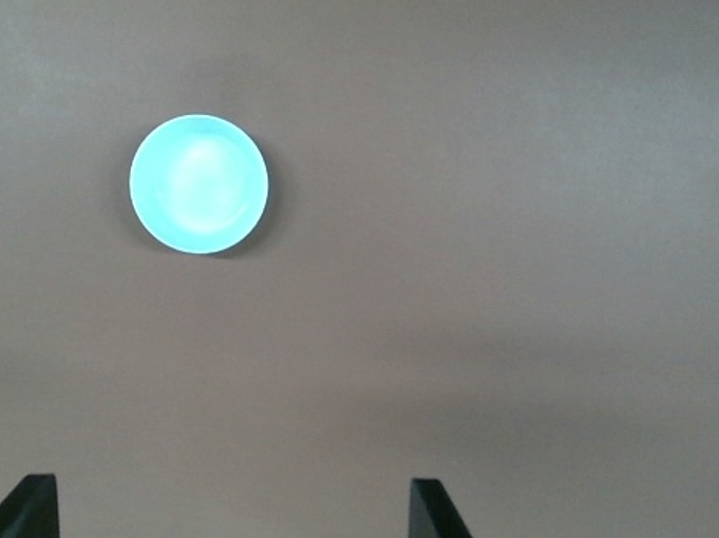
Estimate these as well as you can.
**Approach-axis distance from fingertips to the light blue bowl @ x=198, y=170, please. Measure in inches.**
About 16.1 inches, forward only.

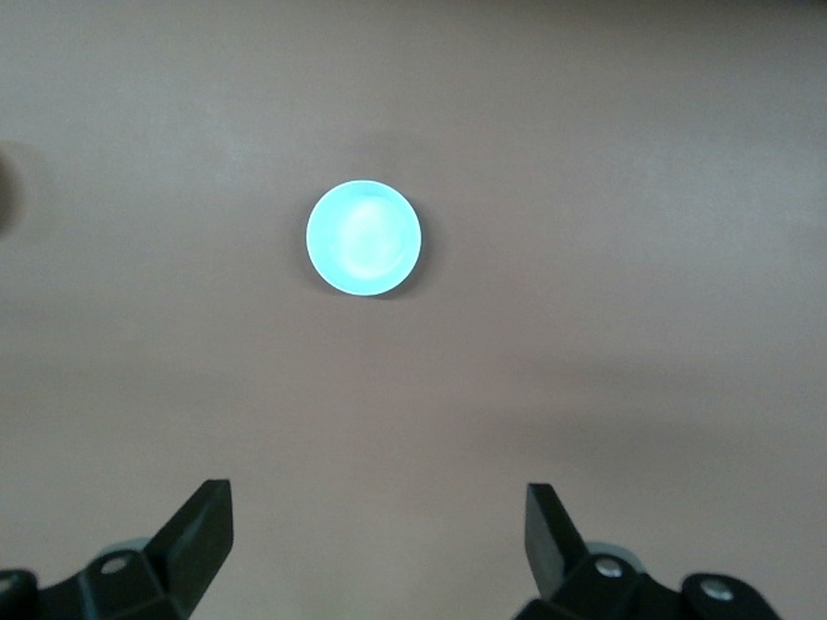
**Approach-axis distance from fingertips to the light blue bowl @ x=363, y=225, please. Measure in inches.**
About 16.1 inches, forward only.

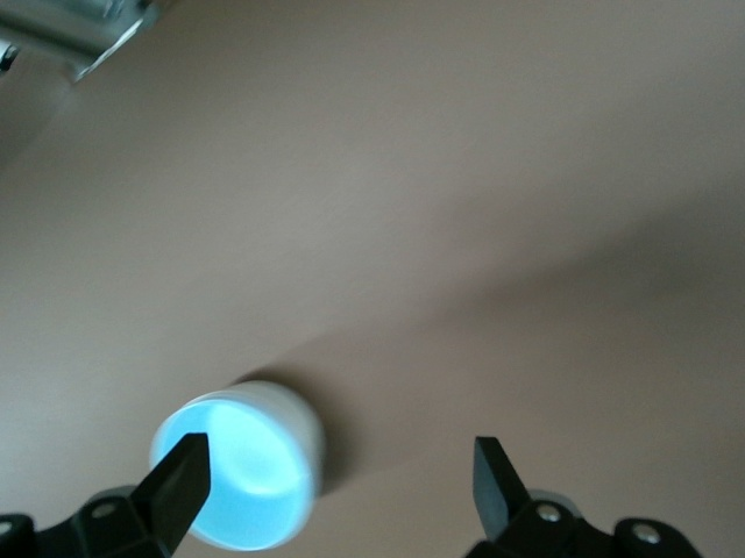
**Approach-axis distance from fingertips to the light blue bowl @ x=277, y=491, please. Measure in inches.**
About 6.7 inches, forward only.

